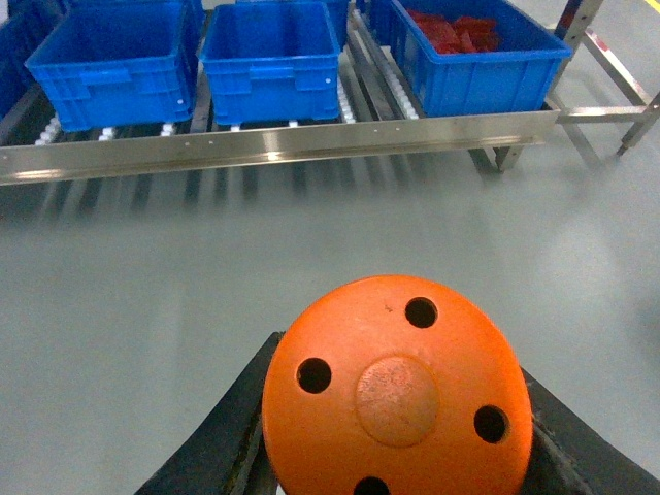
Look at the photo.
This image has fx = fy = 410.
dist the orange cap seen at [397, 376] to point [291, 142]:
102 cm
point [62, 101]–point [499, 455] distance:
119 cm
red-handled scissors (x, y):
Red-handled scissors not found
